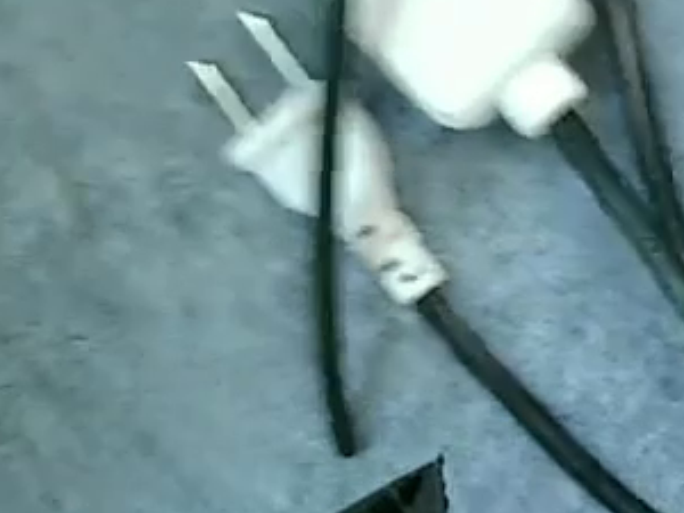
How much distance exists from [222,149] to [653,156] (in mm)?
78

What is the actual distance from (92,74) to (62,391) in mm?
64

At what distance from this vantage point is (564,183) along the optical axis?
0.555ft

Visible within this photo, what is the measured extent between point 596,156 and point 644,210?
0.038ft

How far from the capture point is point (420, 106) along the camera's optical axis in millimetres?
162

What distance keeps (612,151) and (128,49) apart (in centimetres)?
9.0

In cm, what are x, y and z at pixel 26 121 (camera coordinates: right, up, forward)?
(-5.9, 2.5, 21.2)

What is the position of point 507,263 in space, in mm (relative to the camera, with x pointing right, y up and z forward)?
(28, -1, 176)

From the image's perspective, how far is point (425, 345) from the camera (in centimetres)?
18.5

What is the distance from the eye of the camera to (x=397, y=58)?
0.16 metres

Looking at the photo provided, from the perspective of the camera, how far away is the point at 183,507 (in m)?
0.21

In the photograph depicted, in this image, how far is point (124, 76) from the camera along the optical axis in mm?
200

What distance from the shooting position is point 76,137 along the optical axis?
20.7 cm

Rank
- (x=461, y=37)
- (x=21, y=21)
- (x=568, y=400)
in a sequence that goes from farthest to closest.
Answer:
(x=21, y=21)
(x=568, y=400)
(x=461, y=37)

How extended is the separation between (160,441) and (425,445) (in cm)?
5.7

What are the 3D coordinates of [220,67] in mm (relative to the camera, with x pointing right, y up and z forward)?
(-21, 33, 192)

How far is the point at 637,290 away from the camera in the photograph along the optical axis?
0.548ft

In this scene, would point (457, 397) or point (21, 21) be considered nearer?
point (457, 397)

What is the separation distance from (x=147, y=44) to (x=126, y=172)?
0.02 m

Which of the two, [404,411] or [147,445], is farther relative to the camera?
[147,445]

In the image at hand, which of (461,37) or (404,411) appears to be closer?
(461,37)

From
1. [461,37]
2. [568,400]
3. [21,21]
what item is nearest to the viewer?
[461,37]

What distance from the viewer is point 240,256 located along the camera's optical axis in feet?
0.65
